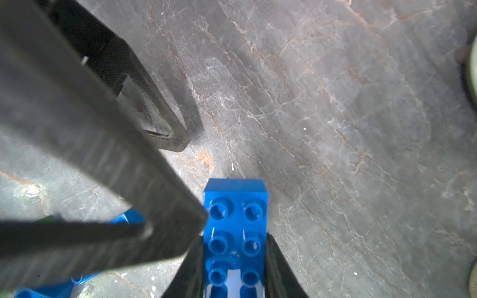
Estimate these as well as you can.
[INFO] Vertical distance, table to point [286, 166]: 0.0 centimeters
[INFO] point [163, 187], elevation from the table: 11.1 centimeters
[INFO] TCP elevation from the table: 5.8 centimeters
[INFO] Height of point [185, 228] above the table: 10.5 centimeters
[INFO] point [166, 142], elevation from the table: 2.1 centimeters
